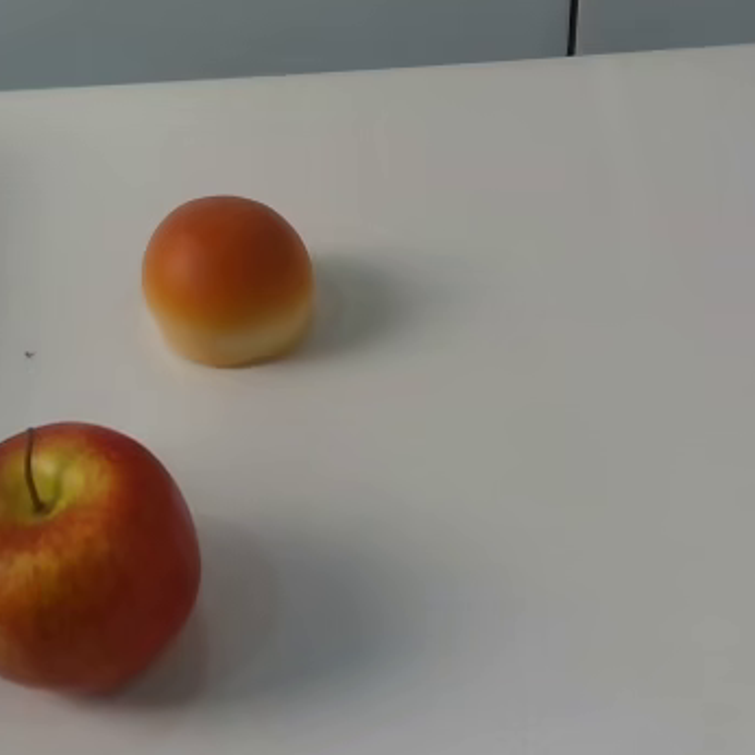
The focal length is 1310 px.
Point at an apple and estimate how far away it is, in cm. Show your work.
Position in the image: (60, 542)
Edges: (0, 443), (132, 680)
Size in pixels = sqrt((132 - 0)**2 + (680 - 443)**2) = 271 px
Real size ~ 8.3 cm
Depth = focal length * real size / size in pixels = 1310 * 8.3 / 271 = 40.1 cm
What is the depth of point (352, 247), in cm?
56.9
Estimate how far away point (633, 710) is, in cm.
41.6
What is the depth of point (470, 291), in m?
0.55
